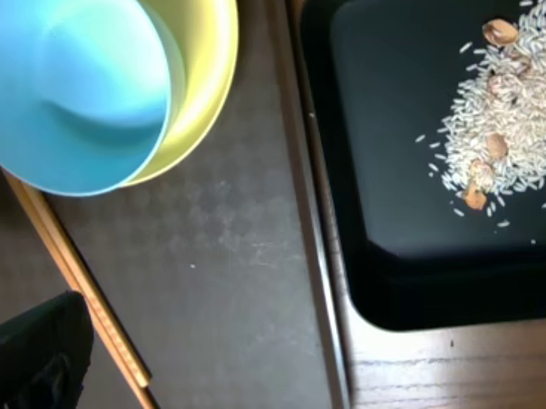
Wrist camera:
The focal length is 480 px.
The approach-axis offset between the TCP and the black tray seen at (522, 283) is 15 centimetres.
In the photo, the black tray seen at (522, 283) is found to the right of the gripper.
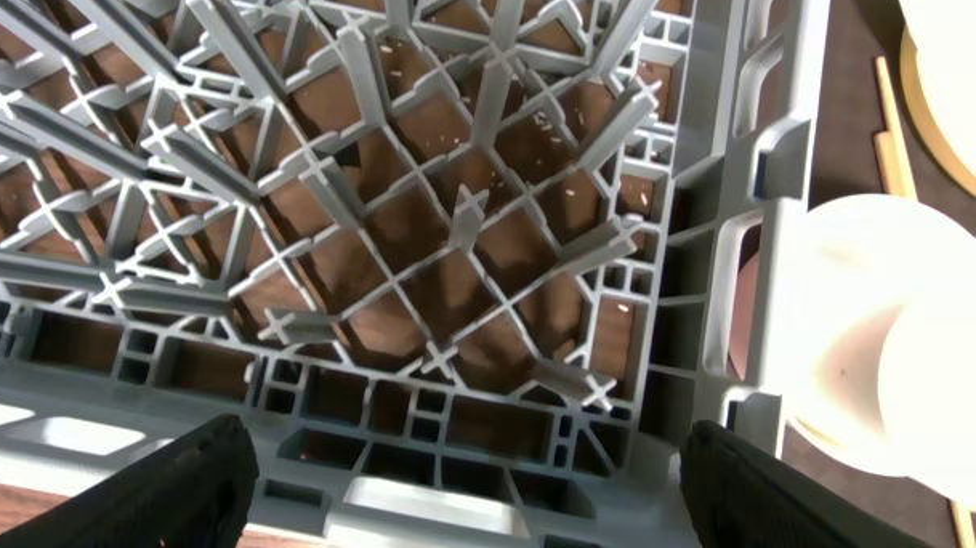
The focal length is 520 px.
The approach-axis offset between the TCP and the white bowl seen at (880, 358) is 8 centimetres.
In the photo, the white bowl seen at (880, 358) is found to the right of the gripper.
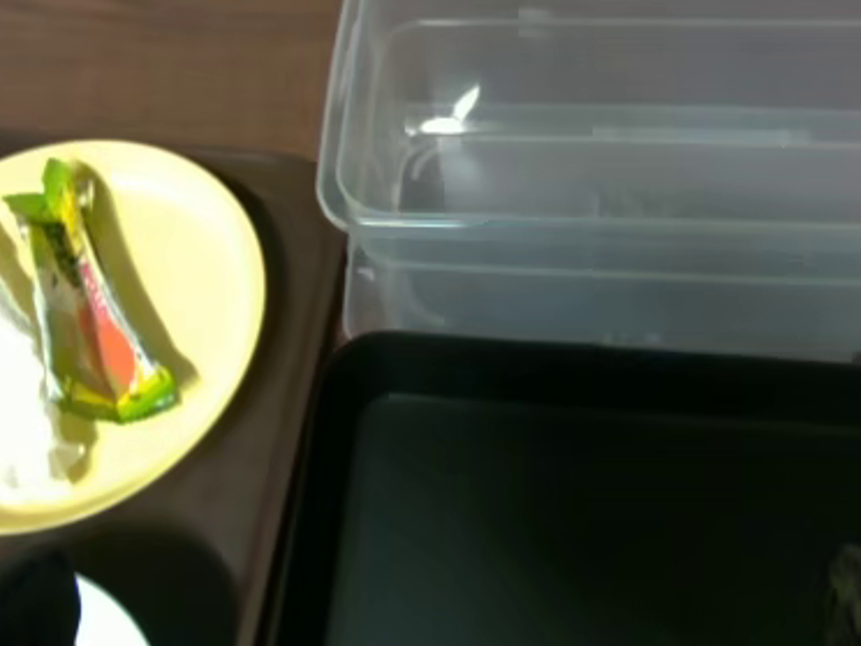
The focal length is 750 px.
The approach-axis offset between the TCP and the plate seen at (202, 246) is 26 centimetres.
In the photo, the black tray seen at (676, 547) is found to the right of the gripper.
